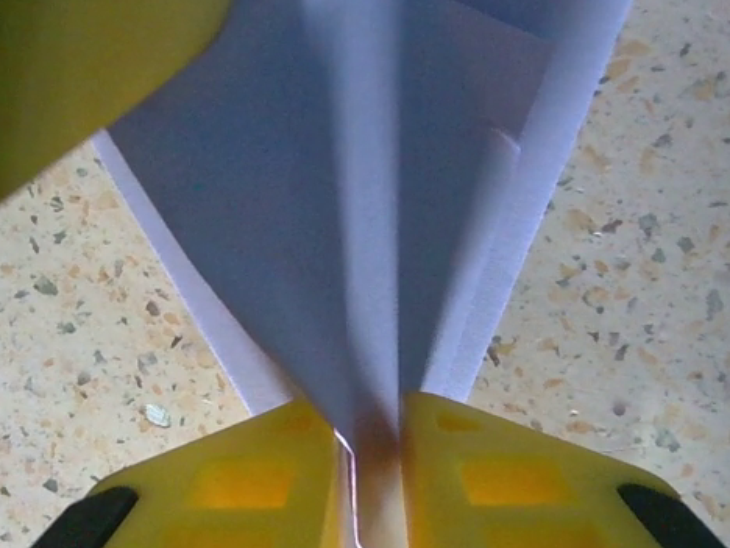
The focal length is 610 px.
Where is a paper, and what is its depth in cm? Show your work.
Pixel: (339, 181)
Endpoints: (231, 11), (568, 152)
Apparent span = √((568 − 231)² + (152 − 11)²) = 365 px
Real span ≈ 5.4 cm
Distance from the camera = focal length × real span ÷ apparent span = 610 × 5.4 ÷ 365 = 9.0 cm
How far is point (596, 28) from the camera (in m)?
0.084
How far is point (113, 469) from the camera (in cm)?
11.2
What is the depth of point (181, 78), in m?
0.095
